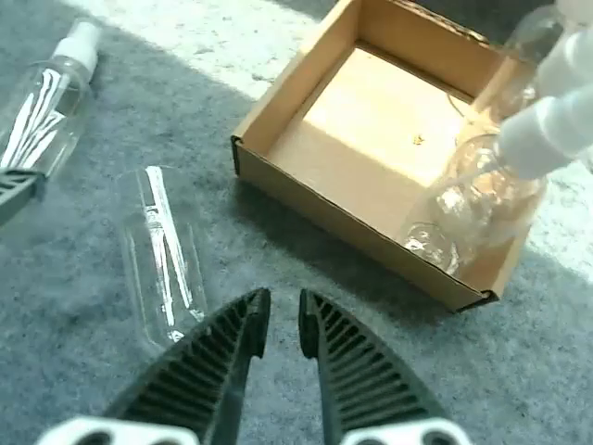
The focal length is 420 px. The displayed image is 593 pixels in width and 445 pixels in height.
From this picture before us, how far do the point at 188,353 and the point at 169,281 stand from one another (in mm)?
138

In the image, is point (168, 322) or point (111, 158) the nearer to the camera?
point (168, 322)

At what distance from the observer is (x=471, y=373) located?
220 mm

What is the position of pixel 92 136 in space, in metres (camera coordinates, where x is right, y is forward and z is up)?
(-0.132, 0.257, 0.053)

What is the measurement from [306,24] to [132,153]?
16.1 cm

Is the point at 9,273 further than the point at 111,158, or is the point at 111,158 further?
the point at 111,158

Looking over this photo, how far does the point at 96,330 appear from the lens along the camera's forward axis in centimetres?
21.0

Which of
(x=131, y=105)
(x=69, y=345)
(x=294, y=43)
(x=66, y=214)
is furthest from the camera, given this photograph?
(x=294, y=43)

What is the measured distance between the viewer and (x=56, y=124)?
0.810 ft

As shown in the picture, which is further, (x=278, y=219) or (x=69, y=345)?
(x=278, y=219)

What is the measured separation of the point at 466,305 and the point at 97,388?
0.19 m

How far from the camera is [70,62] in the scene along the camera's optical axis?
247mm

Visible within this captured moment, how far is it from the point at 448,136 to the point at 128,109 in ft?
0.69

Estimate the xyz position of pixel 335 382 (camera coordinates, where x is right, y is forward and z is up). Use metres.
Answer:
(0.007, 0.094, -0.036)

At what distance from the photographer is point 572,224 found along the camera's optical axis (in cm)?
26.3

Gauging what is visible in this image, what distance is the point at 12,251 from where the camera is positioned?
0.22m

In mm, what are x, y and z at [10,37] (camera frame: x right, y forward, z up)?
(-204, 285, 128)

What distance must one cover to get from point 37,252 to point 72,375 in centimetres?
6.9

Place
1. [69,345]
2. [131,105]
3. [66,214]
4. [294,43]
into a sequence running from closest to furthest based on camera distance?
1. [69,345]
2. [66,214]
3. [131,105]
4. [294,43]

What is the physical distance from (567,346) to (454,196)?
103mm

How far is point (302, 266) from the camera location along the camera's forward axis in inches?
9.24

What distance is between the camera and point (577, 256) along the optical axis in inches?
10.03

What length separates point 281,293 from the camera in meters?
0.23
